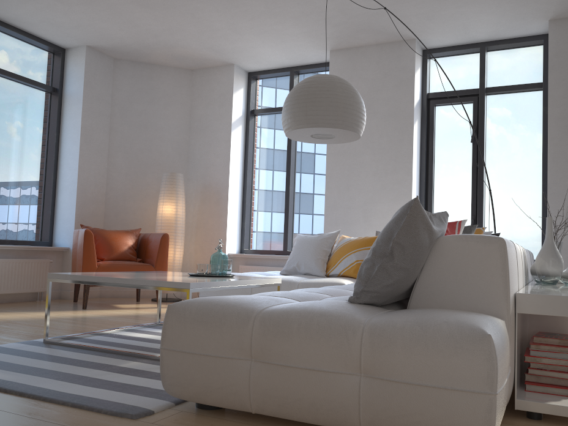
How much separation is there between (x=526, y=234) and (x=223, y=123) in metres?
3.78

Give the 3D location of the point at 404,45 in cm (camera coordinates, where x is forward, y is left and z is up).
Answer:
(593, -132, 183)

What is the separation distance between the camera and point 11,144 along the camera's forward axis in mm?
6139

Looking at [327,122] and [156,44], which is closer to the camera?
[327,122]

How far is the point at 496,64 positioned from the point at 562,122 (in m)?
1.13

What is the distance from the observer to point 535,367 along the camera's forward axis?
2.31 meters

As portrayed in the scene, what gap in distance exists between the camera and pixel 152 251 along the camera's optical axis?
5.84 meters

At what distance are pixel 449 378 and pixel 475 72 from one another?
5.12 metres

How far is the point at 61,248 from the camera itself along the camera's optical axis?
624cm

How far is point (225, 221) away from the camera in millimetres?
6772

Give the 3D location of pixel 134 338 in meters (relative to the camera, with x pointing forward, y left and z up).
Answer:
(3.68, 1.01, -0.85)

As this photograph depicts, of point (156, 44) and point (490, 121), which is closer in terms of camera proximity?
point (490, 121)

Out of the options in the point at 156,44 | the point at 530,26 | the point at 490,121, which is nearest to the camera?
the point at 530,26

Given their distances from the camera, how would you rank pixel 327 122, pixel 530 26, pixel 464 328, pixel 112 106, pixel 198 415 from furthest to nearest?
pixel 112 106 > pixel 530 26 > pixel 327 122 > pixel 198 415 > pixel 464 328

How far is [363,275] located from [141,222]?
5189 millimetres

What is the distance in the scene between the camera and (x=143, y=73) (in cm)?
700

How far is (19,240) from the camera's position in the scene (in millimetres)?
6222

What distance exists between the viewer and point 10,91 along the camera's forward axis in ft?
20.1

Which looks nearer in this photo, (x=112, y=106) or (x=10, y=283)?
(x=10, y=283)

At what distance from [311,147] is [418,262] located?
15.9ft

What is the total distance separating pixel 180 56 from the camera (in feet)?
22.1

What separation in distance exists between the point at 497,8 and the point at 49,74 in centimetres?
506

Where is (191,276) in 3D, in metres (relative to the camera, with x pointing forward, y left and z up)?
(3.58, 0.61, -0.42)
